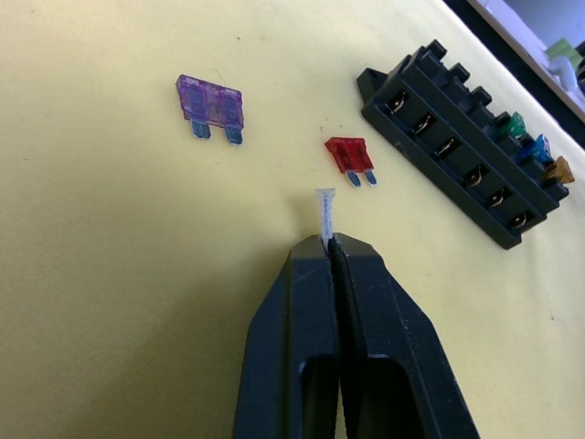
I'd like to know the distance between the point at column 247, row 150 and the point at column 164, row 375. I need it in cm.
6.5
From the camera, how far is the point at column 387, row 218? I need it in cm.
12.9
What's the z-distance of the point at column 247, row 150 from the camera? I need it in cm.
10.8
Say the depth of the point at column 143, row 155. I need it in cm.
9.0
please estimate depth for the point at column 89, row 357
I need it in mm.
66
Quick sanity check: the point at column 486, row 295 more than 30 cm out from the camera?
nope
